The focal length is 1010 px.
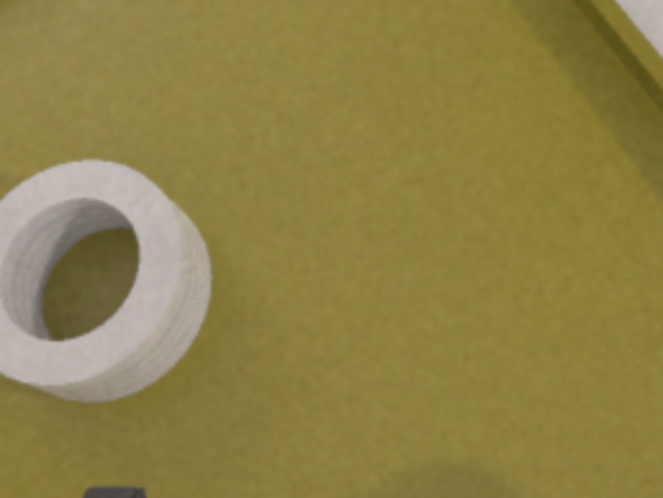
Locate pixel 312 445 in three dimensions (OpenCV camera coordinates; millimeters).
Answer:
(-4, 41, 216)

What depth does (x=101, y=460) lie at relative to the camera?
0.226 metres

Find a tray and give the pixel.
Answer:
(389, 363)

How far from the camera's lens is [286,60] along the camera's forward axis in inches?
9.78

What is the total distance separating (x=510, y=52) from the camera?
235 millimetres

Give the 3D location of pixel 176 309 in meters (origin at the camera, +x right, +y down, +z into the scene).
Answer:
(-0.032, 0.012, 0.217)

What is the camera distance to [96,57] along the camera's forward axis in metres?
0.262

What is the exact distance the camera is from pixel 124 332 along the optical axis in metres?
0.213

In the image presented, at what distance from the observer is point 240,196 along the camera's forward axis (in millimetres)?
239

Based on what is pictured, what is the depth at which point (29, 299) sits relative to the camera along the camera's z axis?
236 millimetres

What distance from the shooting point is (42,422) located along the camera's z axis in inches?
9.13
